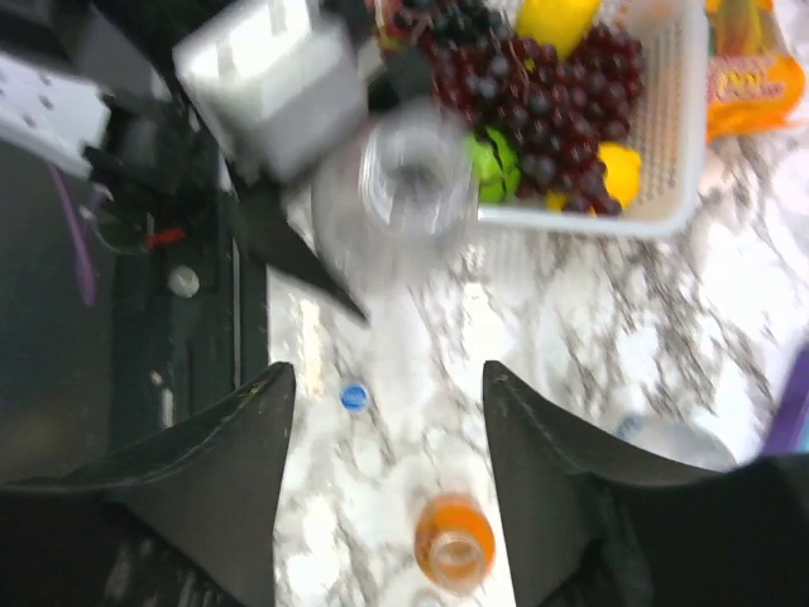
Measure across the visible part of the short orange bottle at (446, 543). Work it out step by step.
Real size ≈ 5.9 cm
Edges: (415, 543), (493, 543)
Size in pixels = 493 - 415 = 78 px
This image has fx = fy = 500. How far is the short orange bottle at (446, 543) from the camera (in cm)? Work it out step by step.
Distance = focal length · real size / size in pixels = 500 · 5.9 / 78 = 37.8 cm
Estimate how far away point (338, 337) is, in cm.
48.9
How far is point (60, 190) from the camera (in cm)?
52.6
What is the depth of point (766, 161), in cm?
50.0
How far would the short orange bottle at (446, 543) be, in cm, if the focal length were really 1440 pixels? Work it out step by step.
Distance = focal length · real size / size in pixels = 1440 · 5.9 / 78 = 108.9 cm
